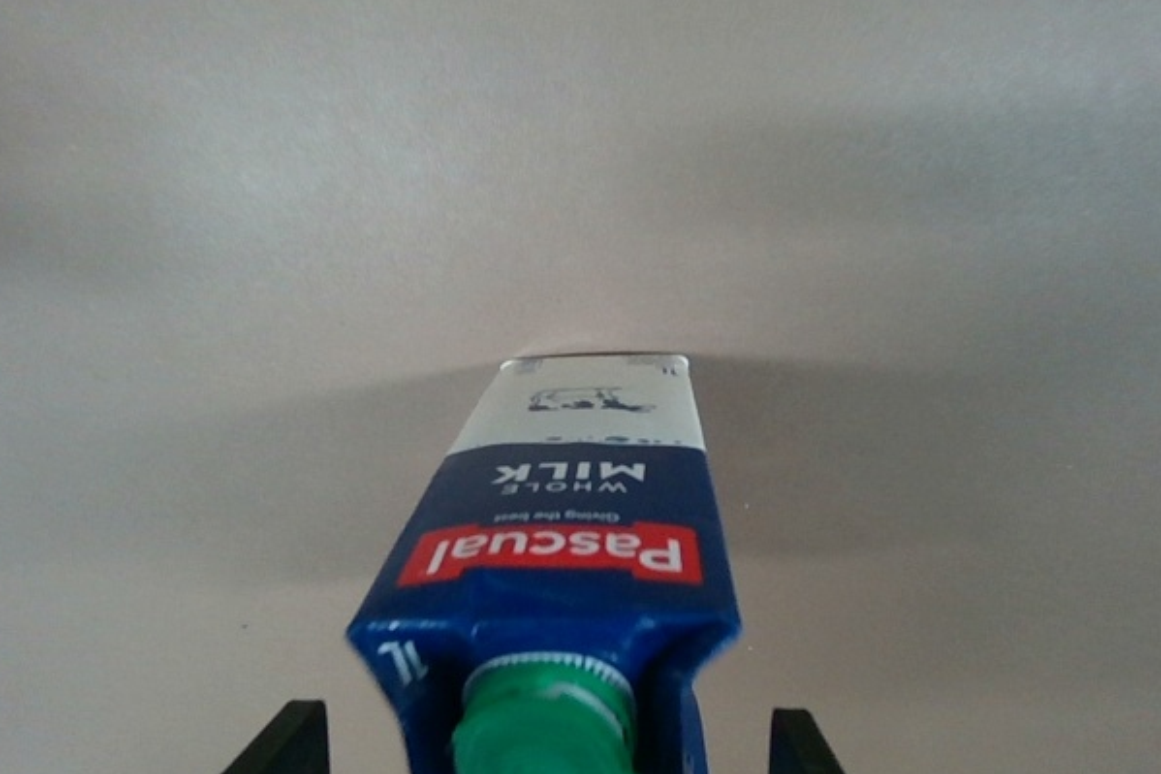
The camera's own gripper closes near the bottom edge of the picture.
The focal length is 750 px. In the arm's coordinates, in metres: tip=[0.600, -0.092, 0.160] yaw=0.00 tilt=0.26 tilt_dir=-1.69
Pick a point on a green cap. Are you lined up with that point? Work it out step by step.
Green cap: pixel (545, 732)
Spot straight below the gripper: (550, 748)
Gap right in the picture: about 0.004 m
Gap up in the picture: about 0.034 m
Picture right, in the arm's axes = (cos(yaw), sin(yaw)) = (cos(0.00), sin(0.00)) = (1.000, 0.000)
Picture up, in the arm's axes = (-sin(yaw), cos(yaw)) = (0.000, 1.000)
Move = gap right * picture right + gap up * picture up = 0.004 * (1.000, 0.000) + 0.034 * (0.000, 1.000) = (0.004, 0.034) m
Goal = tip + move = (0.600, -0.092) + (0.004, 0.034) = (0.604, -0.058) m
Length of the move = sqrt(0.004^2 + 0.034^2) = 0.034 m
Lined up (within 0.02 m)? 0.034 >= 0.02, so no
